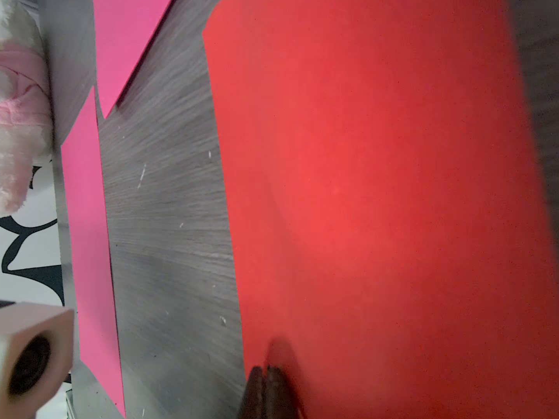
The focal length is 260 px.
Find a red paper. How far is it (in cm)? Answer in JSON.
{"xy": [398, 284], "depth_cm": 6.2}
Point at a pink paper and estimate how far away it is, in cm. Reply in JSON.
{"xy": [80, 149], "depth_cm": 29.4}
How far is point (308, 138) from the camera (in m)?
0.076
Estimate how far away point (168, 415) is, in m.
0.171
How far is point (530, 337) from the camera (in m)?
0.047
